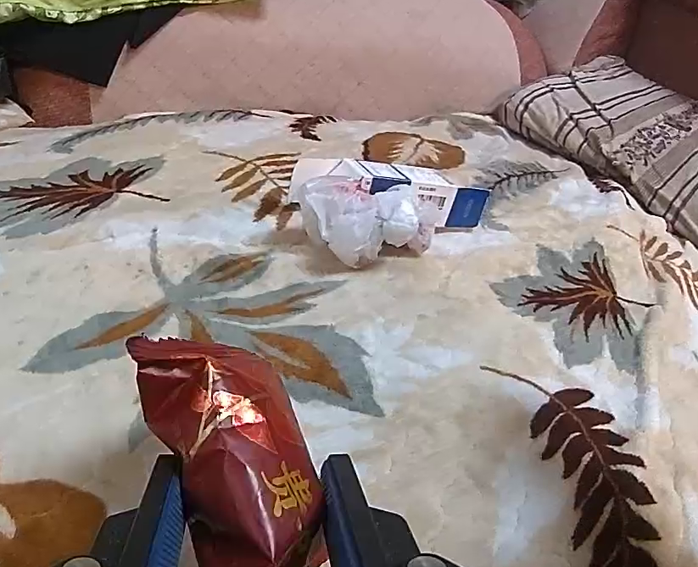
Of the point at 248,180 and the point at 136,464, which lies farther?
the point at 248,180

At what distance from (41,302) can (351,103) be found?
513mm

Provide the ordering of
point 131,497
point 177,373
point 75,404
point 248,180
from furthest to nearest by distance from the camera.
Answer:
point 248,180 > point 75,404 > point 131,497 > point 177,373

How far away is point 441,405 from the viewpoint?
0.228 m

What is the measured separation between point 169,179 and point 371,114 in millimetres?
371

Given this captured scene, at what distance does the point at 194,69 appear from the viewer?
1.794 ft

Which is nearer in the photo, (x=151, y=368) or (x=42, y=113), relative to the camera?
(x=151, y=368)

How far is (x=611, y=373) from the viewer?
0.278 meters

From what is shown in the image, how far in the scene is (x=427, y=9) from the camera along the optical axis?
2.259ft

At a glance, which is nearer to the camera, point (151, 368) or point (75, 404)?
point (151, 368)

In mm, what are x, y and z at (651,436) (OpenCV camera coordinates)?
(162, 73, 232)

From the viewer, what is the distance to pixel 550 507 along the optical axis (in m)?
0.185

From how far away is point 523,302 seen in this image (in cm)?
32.8

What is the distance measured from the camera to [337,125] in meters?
0.567

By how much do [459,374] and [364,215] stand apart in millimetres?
103

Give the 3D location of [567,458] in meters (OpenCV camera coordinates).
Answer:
(0.102, 0.075, 0.212)

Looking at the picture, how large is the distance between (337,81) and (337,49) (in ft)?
0.139

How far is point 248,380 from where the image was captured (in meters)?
0.116

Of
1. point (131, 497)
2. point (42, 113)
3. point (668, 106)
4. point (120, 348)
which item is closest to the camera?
point (131, 497)

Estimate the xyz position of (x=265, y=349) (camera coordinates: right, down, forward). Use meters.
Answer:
(-0.038, 0.030, 0.236)

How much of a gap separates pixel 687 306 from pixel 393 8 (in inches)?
20.92

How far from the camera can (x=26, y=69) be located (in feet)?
1.547

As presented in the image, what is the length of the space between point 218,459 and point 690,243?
60.4 centimetres
